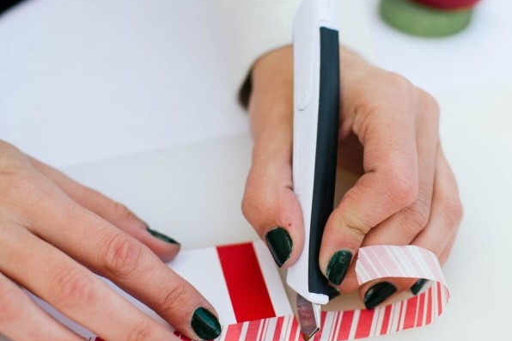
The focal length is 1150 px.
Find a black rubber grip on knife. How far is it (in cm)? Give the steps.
Position in the image: (326, 151)
Edge pixels: (318, 291), (331, 30)
Size in the image = sqrt((331 - 318)**2 + (291 - 30)**2) = 261 px
True size ~ 9.8 cm
Distance from the camera = focal length * true size / size in the image = 1150 * 9.8 / 261 = 43.2 cm
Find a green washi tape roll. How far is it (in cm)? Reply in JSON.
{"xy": [417, 13], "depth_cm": 58.2}
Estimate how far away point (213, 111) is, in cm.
54.0
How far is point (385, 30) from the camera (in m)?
0.596
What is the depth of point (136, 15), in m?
0.597
